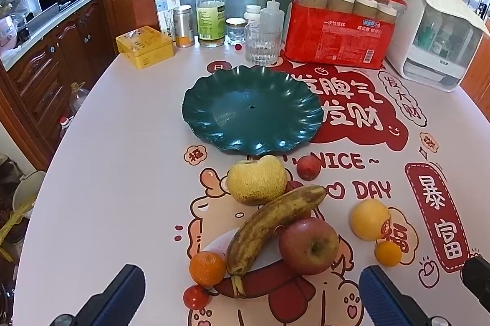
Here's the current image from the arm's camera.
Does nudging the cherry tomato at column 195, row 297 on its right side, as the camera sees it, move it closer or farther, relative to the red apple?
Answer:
Farther
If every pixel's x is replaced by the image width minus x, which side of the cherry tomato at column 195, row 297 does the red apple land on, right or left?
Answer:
Left
